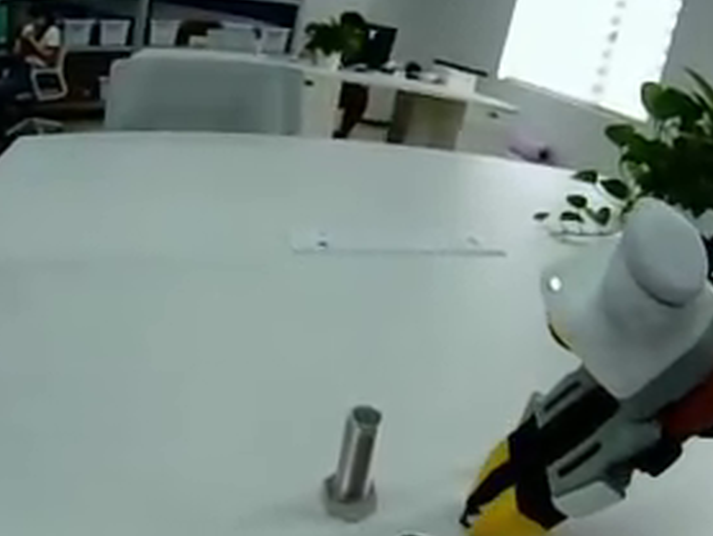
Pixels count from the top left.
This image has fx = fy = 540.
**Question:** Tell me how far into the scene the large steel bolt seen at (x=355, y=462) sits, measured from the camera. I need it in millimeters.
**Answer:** 278

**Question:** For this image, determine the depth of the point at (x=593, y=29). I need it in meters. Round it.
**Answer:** 3.23

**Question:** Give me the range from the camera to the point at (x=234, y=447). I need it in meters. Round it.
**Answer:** 0.33

